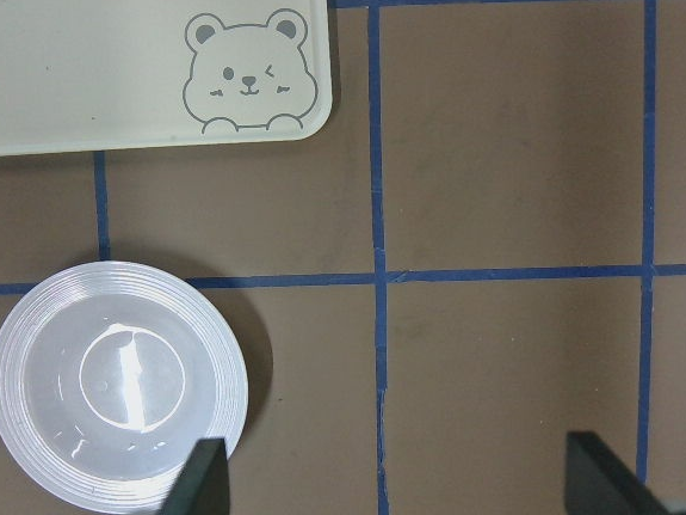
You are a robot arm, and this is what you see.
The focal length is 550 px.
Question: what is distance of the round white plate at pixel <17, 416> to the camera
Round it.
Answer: approx. 0.49 m

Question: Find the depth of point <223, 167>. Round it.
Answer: approx. 0.49 m

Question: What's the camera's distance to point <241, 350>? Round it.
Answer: approx. 0.51 m

